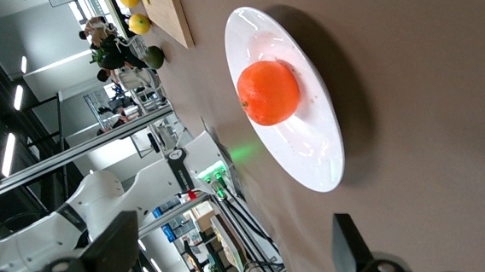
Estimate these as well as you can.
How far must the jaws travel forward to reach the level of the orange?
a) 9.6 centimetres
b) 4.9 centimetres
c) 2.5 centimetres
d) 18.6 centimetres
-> d)
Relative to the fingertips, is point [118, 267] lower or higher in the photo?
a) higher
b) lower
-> b)
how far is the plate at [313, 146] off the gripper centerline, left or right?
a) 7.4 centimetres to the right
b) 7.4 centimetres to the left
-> a)
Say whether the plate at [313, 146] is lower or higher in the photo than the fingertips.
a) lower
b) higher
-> b)
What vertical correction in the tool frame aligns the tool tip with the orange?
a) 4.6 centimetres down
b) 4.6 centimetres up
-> b)
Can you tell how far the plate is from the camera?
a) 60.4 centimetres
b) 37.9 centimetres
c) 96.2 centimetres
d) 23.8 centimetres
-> b)
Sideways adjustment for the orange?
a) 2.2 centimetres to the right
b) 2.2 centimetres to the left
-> a)
